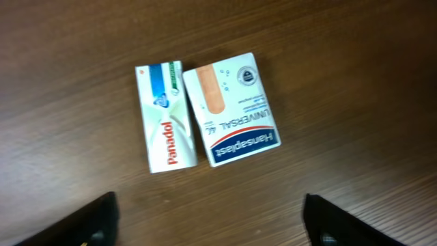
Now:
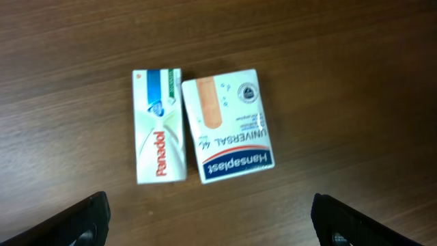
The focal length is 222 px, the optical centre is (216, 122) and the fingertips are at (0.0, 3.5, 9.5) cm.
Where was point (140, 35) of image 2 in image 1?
[139, 33]
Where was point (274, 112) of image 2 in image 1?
[275, 92]
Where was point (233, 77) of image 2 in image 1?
[231, 62]
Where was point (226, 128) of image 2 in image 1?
[230, 111]
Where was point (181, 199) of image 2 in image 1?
[194, 185]
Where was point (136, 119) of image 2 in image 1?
[143, 112]
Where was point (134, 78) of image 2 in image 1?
[138, 74]
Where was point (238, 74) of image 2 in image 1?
[236, 58]
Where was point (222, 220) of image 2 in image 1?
[236, 202]
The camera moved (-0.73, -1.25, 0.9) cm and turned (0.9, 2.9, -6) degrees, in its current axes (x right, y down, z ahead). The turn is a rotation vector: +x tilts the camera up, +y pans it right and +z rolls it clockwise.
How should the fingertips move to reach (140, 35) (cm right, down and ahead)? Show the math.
Match in image 1: (139, 33)
Lens distortion: small
Corrected for the turn = (139, 33) rotated by (-0.9, -2.9, 6) degrees = (136, 27)
Shift in y = 27 - 35 = -8 px, too small to triangulate
Depth by eye: about 25.8 cm
Right of the camera = (x - centre x) * depth / focal length = (140 - 216) * 25.8 / 222 = -8.8 cm
Down from the camera = (y - centre y) * depth / focal length = (35 - 122) * 25.8 / 222 = -10.1 cm
Offset = (right, down, depth) - fingertips = (-8.8, -10.1, 25.8) - (0.0, 3.5, 9.5) = (-8.8, -13.6, 16.3) cm
Between the fingers? no
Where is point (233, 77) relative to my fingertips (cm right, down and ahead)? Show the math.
Match in image 1: (231, 62)
Lens distortion: small
Corrected for the turn = (231, 62) rotated by (-0.9, -2.9, 6) degrees = (226, 67)
Shift in y = 67 - 77 = -10 px
Pixels from centre = 67 - 122 = -55 px
Depth = (focal length * move down - pixels from centre * move ahead) / shift = (222 * (-1.25) - (-55) * 0.9) / (-10) = (-277.5 - (-49.5)) / (-10) = -228 / (-10) = 22.8 cm
Right of the camera = (x - centre x) * depth / focal length = (233 - 216) * 22.8 / 222 = 1.7 cm
Down from the camera = (y - centre y) * depth / focal length = (77 - 122) * 22.8 / 222 = -4.6 cm
Offset = (right, down, depth) - fingertips = (1.7, -4.6, 22.8) - (0.0, 3.5, 9.5) = (1.7, -8.1, 13.3) cm
Between the fingers? no
